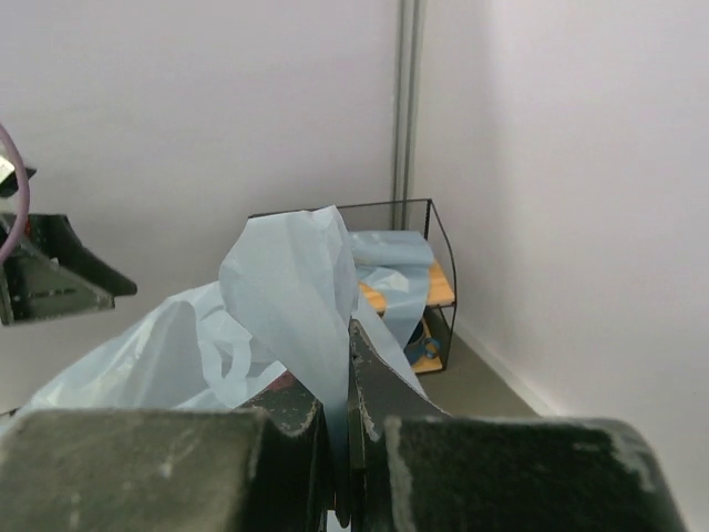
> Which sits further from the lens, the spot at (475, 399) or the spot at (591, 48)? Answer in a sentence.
Between the spot at (591, 48) and the spot at (475, 399), the greater distance from the camera belongs to the spot at (475, 399).
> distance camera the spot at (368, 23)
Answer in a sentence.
Seen from the camera, the spot at (368, 23) lies at a depth of 25.0 inches.
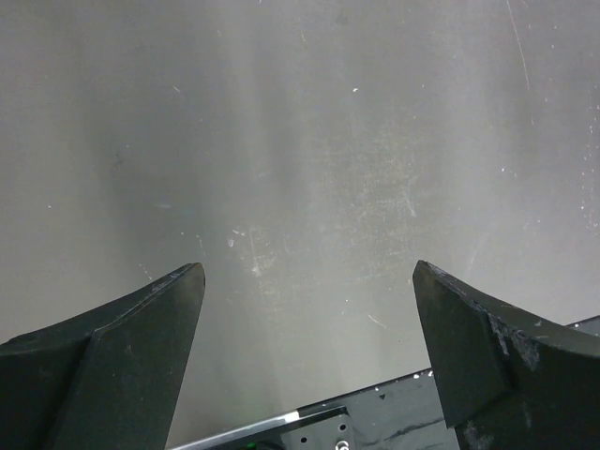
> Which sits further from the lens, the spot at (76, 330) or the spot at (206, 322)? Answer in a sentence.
Between the spot at (206, 322) and the spot at (76, 330), the greater distance from the camera belongs to the spot at (206, 322).
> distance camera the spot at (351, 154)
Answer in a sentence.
Seen from the camera, the spot at (351, 154) lies at a depth of 12.6 inches.
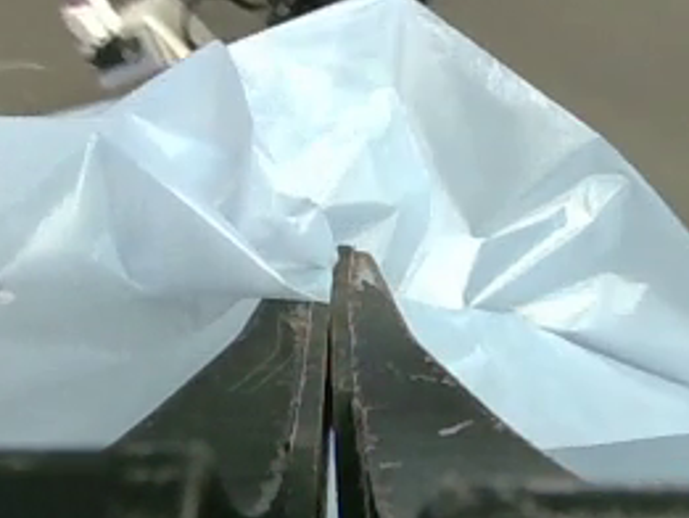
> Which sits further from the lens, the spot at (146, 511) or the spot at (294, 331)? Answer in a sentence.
Between the spot at (294, 331) and the spot at (146, 511), the greater distance from the camera belongs to the spot at (294, 331).
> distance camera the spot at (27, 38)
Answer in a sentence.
Seen from the camera, the spot at (27, 38) lies at a depth of 25.8 inches.
